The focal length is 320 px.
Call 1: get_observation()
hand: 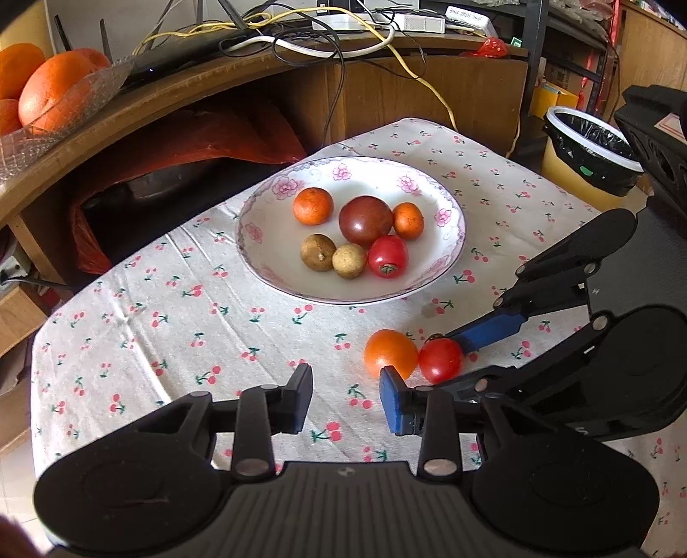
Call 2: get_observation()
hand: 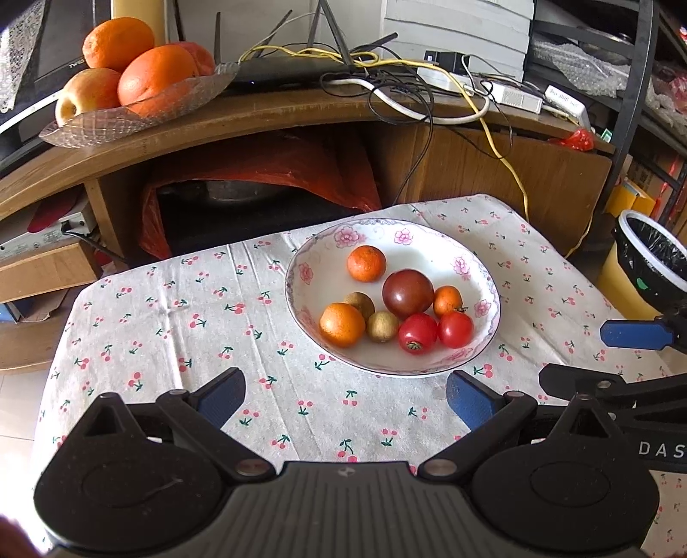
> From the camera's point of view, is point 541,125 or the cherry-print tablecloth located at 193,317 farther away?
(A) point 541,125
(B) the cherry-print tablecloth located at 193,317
(A) point 541,125
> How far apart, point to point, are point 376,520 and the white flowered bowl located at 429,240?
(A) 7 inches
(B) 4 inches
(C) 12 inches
(C) 12 inches
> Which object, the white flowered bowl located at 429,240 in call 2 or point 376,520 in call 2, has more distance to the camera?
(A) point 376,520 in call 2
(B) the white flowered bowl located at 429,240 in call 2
(B) the white flowered bowl located at 429,240 in call 2
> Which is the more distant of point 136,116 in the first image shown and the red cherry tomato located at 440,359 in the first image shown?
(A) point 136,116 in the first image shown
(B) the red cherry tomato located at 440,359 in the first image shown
(A) point 136,116 in the first image shown
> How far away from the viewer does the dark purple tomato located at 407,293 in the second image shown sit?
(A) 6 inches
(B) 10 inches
(B) 10 inches
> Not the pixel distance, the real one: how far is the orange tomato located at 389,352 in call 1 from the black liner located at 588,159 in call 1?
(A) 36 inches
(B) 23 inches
(B) 23 inches
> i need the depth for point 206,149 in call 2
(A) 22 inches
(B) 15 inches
(B) 15 inches
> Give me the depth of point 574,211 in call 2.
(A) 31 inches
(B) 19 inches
(B) 19 inches
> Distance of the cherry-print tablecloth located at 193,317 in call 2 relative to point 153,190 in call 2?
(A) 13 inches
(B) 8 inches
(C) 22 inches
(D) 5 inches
(B) 8 inches
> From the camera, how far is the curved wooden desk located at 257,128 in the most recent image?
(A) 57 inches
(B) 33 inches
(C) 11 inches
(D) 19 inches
(C) 11 inches
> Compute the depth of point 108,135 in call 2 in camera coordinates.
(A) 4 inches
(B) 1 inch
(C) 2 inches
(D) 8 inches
(D) 8 inches
